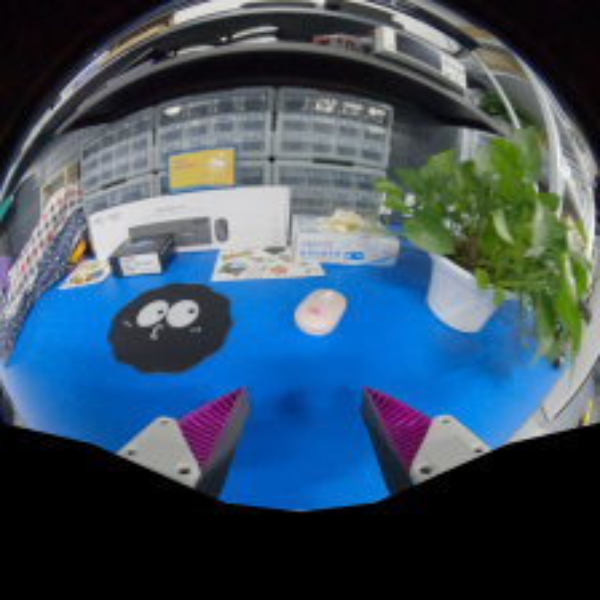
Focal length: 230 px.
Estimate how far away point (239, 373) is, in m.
0.253
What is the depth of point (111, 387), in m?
0.202
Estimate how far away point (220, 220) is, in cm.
46.7
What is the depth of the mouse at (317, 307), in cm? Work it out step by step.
Physical span ≈ 5.5 cm
Opposite edges: (307, 297), (335, 326)
Apparent span = √((335 − 307)² + (326 − 297)²) = 40 px
Depth = focal length × physical span ÷ apparent span = 230 × 5.5 ÷ 40 = 31.6 cm
